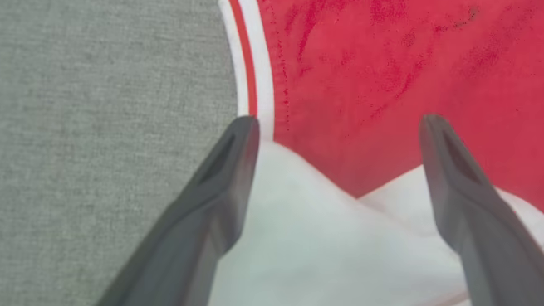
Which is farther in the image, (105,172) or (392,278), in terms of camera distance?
(105,172)

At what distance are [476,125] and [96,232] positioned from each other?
0.16 m

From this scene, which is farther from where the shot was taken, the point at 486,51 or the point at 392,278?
the point at 486,51

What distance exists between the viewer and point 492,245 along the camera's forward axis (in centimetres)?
6.7

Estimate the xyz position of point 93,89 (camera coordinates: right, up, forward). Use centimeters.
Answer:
(-7.0, 2.6, 17.6)

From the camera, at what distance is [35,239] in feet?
0.55

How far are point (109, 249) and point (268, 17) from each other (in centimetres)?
10.9

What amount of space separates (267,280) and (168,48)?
0.10 meters

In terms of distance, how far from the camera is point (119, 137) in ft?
0.57

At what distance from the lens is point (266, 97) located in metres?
0.17

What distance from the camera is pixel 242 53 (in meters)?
0.17

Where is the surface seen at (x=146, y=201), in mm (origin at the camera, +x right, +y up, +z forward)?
(-47, -18, 171)

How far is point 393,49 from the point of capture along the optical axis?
175 millimetres

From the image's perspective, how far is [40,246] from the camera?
16.9cm

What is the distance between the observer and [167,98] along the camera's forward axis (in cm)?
17.6

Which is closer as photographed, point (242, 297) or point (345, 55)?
point (242, 297)

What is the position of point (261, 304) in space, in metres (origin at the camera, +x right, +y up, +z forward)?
(-0.003, -0.051, 0.150)

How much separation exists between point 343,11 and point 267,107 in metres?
0.06

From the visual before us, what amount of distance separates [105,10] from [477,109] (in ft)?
0.56

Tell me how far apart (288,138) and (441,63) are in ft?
0.26

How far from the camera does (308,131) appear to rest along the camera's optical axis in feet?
0.56
